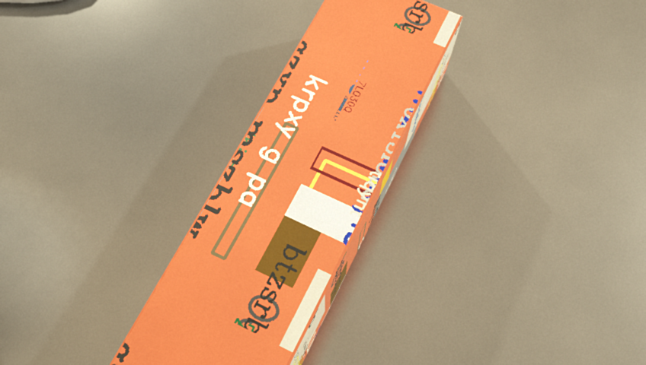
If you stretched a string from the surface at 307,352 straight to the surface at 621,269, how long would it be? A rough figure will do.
roughly 12 centimetres

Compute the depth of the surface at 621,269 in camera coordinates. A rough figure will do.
roughly 25 centimetres

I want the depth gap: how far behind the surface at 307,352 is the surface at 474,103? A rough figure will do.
roughly 4 centimetres

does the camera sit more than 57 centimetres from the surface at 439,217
no

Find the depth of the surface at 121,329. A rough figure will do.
roughly 25 centimetres

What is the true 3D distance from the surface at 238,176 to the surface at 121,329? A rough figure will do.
roughly 7 centimetres

